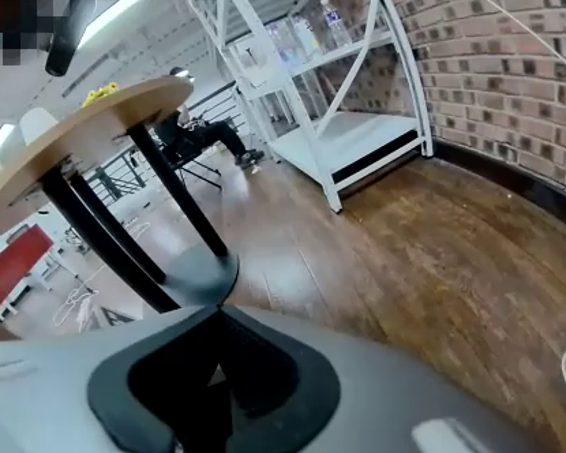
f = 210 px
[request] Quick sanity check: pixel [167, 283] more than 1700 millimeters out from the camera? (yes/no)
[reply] no
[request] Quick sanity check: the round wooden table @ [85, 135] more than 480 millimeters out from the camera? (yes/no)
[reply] no
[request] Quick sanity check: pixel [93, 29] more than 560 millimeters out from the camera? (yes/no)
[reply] yes
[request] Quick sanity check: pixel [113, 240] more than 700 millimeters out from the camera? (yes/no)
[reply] no
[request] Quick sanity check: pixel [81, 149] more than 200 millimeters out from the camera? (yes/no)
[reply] yes
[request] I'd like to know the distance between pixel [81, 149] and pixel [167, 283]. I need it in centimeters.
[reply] 73.6 centimeters
